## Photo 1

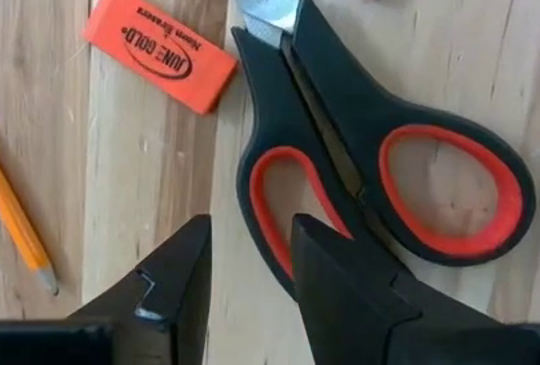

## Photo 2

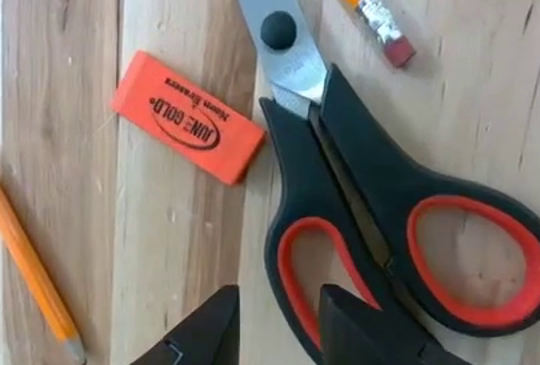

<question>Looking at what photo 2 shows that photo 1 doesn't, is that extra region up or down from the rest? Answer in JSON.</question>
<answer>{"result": "up"}</answer>
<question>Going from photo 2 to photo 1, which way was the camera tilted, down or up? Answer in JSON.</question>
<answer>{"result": "down"}</answer>
